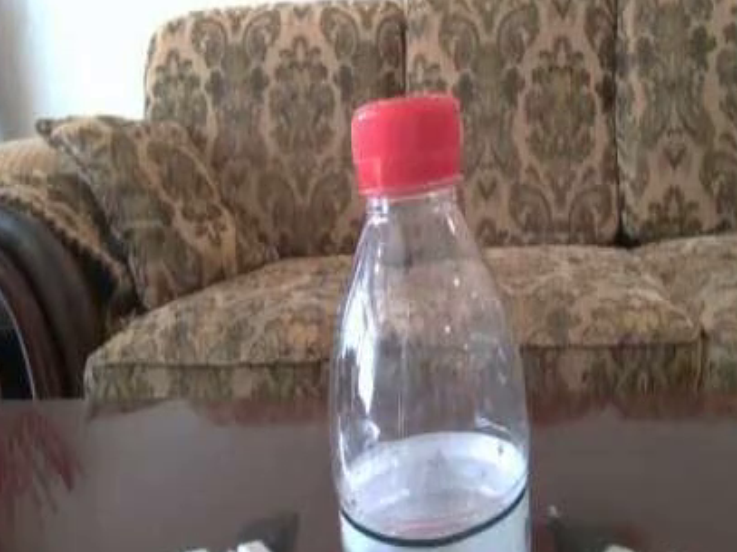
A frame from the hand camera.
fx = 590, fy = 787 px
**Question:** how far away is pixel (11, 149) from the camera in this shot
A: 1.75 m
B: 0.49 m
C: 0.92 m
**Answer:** A

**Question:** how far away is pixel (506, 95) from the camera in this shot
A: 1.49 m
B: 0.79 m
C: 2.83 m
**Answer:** A

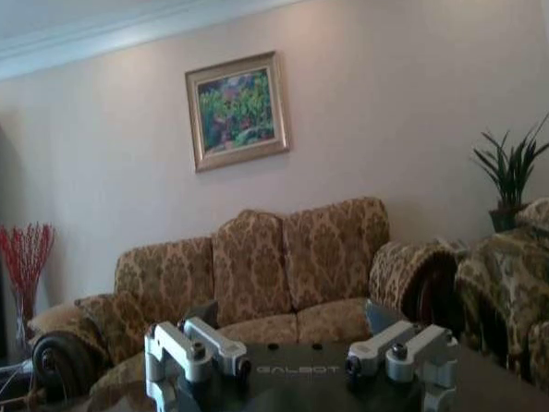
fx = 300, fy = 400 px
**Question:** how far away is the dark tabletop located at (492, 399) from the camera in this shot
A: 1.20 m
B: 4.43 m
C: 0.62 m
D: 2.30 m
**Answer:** C

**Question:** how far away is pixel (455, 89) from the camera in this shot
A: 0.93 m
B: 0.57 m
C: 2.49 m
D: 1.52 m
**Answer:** C

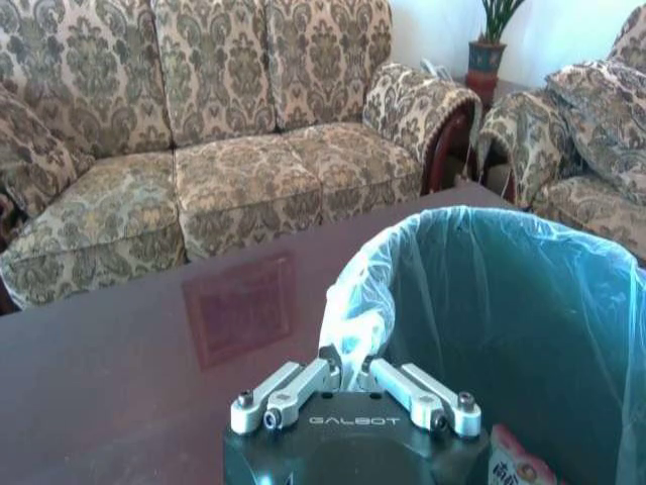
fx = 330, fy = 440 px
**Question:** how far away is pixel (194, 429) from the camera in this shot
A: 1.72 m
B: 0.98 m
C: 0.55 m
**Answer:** C

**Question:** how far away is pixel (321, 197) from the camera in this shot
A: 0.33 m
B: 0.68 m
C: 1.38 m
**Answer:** C

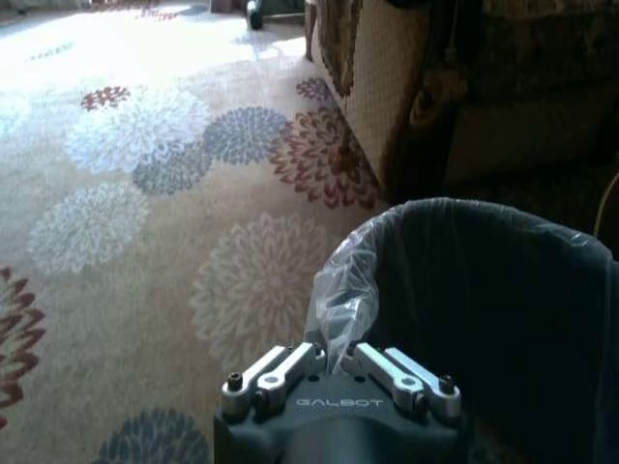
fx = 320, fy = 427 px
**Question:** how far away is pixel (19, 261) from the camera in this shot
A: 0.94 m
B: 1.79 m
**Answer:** A

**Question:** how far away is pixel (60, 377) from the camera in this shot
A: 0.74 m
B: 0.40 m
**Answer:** A

